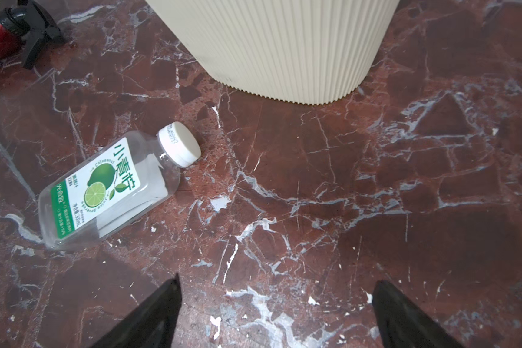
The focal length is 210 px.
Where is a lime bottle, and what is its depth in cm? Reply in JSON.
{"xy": [129, 177], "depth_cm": 18.4}
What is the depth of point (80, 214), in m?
0.188
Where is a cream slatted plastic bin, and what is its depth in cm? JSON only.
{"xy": [289, 45], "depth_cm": 13.5}
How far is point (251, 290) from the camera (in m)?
0.185
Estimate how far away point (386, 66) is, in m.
0.203
